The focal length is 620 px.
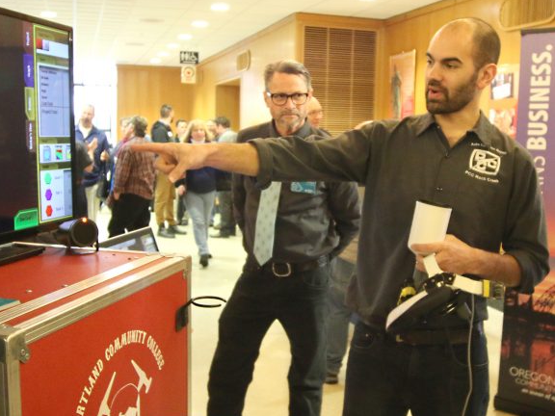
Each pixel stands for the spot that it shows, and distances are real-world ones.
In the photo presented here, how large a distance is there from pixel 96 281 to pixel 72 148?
0.46m

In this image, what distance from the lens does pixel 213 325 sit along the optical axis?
4589mm

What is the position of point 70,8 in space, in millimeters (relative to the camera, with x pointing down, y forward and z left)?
(-2741, 8549, 2829)

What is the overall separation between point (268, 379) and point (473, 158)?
7.59 feet

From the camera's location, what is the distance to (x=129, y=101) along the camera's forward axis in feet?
54.3

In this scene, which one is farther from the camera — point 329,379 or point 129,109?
point 129,109

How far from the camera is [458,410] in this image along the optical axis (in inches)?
65.2

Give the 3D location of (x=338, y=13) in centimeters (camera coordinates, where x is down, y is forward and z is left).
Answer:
(-265, 844, -84)

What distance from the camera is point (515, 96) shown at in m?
5.97

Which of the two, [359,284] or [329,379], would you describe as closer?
[359,284]

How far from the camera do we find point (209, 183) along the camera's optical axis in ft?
22.9

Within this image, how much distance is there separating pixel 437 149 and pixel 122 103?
15.7 m

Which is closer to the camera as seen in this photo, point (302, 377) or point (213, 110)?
point (302, 377)

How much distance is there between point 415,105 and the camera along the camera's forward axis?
7.82m

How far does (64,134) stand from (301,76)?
1163mm

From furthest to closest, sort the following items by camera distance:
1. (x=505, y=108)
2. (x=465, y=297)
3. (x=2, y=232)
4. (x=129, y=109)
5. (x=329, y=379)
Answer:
(x=129, y=109)
(x=505, y=108)
(x=329, y=379)
(x=465, y=297)
(x=2, y=232)

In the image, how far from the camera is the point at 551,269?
10.0 ft

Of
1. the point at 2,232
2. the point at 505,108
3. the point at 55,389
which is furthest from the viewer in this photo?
the point at 505,108

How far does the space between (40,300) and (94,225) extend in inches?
17.3

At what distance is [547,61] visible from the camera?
297 cm

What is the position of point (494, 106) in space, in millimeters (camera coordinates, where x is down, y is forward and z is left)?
(-1015, 6142, -2169)

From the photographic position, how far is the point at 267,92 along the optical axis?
2531mm

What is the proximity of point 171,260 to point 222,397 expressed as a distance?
0.99 m
